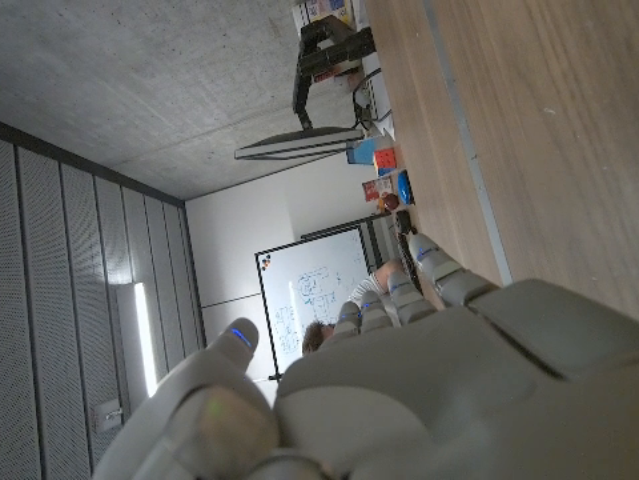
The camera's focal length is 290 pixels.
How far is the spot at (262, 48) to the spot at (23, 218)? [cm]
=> Around 125.8 centimetres
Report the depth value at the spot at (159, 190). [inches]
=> Around 87.2 inches
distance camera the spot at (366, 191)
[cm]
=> Around 111.6 centimetres
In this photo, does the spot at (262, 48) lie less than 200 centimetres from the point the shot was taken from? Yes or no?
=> Yes
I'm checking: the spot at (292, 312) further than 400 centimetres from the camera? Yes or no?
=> No
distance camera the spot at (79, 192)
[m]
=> Around 1.576 metres
